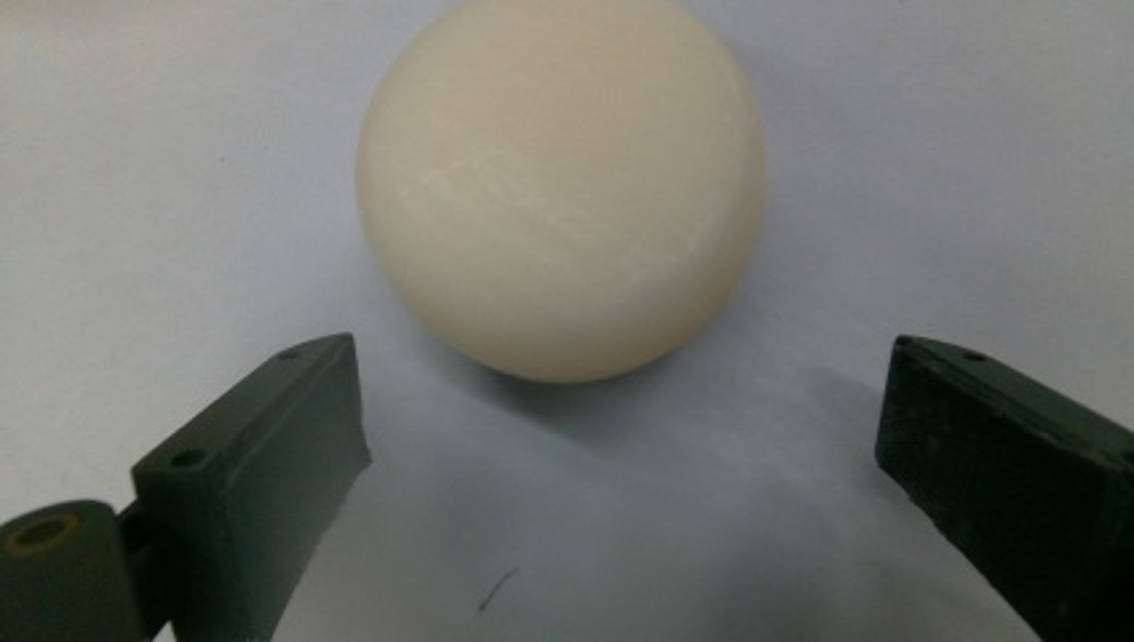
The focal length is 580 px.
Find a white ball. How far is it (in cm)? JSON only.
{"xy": [560, 153], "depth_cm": 8.6}
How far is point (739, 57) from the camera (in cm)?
12.8
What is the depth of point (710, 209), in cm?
8.5
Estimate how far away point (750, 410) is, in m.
0.114
